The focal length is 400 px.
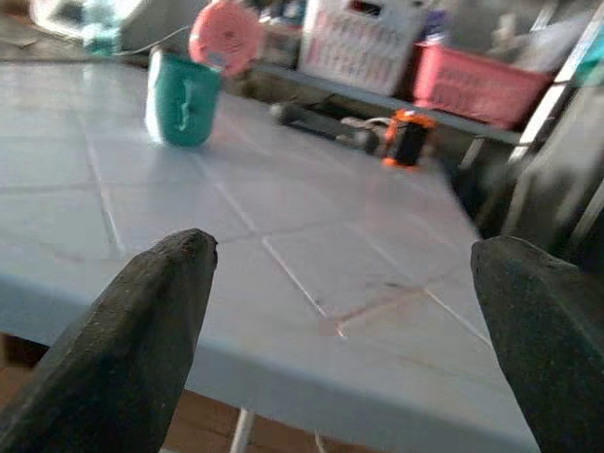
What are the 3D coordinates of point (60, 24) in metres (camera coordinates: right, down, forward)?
(-0.601, -0.503, 0.970)

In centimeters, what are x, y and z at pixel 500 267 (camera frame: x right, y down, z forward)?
(4.4, 0.9, 8.6)

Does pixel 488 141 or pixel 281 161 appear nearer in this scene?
pixel 281 161

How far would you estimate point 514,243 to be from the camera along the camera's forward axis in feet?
0.288

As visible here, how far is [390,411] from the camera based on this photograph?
0.206 m

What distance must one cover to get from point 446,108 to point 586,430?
2.859ft

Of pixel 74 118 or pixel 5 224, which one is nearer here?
pixel 5 224

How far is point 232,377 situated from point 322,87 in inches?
29.76

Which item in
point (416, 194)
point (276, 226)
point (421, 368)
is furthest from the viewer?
point (416, 194)

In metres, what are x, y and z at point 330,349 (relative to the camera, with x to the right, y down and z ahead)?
(0.016, 0.071, 0.227)

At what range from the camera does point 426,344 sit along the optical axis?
0.828 ft

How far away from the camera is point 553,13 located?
98.9cm

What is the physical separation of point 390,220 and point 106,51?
2.750ft

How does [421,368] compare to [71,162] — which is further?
[71,162]

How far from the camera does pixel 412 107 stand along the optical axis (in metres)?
0.840

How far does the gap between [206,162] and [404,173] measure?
1.122ft

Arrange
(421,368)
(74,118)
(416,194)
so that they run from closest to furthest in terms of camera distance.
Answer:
(421,368) < (74,118) < (416,194)

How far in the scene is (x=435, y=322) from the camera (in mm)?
278

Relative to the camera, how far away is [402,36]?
0.789 meters

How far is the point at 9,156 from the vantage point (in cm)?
33.7

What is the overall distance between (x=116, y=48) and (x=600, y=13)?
3.342 feet

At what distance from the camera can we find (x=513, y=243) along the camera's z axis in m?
0.088

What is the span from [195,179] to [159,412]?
345 millimetres
